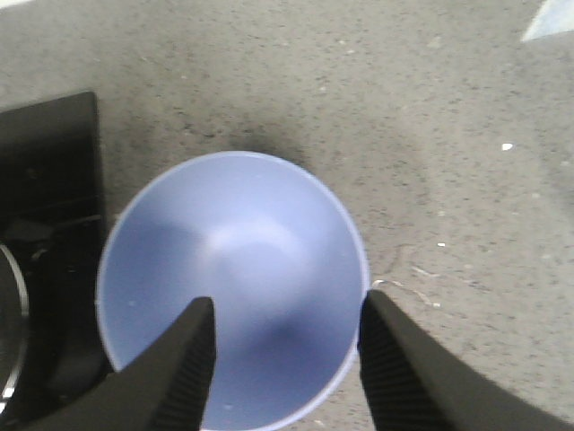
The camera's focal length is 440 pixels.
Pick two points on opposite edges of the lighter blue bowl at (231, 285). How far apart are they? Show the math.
Real size: about 15.5 cm
Opposite edges: (125, 209), (349, 367)
Size in the image = sqrt((349 - 125)^2 + (367 - 209)^2) = 274 px
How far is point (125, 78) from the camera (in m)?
0.366
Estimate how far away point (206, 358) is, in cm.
10.2
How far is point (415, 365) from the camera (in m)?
0.079
